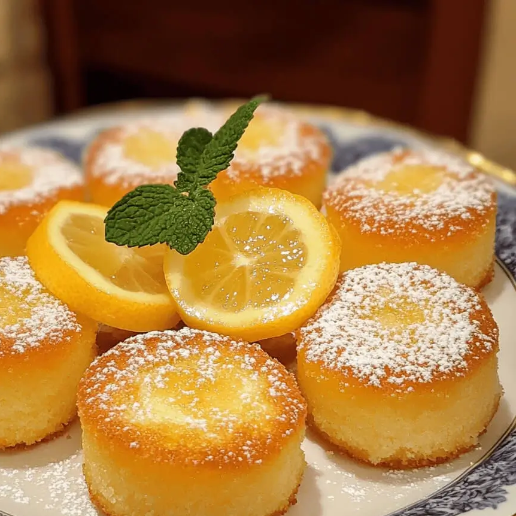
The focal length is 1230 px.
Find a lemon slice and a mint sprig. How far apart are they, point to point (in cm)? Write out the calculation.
Lemon slice: pixel (257, 267), depth: about 42.1 cm
Mint sprig: pixel (187, 192), depth: about 43.6 cm
Gap in the image plane: about 3.6 cm
Depth gap = 43.6 - 42.1 = 1.5 cm
Distance = sqrt(gap in the image plane^2 + depth gap^2) = sqrt(3.6^2 + 1.5^2) = 3.9 cm
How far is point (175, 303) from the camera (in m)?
0.416
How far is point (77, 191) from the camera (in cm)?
48.6
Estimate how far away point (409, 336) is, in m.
0.401
